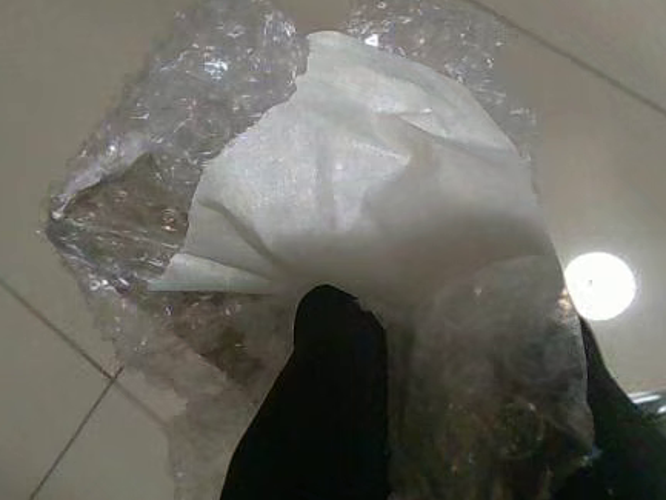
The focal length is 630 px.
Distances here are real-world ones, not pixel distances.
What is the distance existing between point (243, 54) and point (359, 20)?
0.028 meters

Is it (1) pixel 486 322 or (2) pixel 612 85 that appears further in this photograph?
(2) pixel 612 85

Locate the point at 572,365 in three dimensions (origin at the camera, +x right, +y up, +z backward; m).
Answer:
(0.024, -0.011, -0.060)

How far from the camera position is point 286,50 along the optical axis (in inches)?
3.86

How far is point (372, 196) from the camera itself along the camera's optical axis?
0.088 m

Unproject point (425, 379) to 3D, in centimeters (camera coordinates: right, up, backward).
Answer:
(1.2, -1.6, -7.7)

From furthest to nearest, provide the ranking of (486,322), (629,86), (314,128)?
(629,86), (314,128), (486,322)

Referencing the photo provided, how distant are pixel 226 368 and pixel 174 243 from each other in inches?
1.00

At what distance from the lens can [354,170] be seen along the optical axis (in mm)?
89

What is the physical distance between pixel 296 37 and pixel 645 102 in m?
0.577

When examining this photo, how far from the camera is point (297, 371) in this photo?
2.85 inches

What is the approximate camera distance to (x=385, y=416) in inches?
2.63

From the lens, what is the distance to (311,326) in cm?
8.1

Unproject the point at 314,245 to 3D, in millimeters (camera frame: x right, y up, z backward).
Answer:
(-3, 1, -92)

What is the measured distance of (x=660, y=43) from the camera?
0.577m

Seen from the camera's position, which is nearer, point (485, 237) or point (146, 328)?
point (485, 237)

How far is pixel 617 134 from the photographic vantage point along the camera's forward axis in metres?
0.578

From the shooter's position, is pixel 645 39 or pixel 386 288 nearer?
pixel 386 288

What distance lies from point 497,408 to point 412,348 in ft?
0.059

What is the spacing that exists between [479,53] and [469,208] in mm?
48

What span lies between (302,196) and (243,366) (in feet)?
0.118

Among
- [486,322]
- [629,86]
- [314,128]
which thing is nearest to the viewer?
[486,322]

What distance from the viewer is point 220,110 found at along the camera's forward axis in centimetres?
9.6
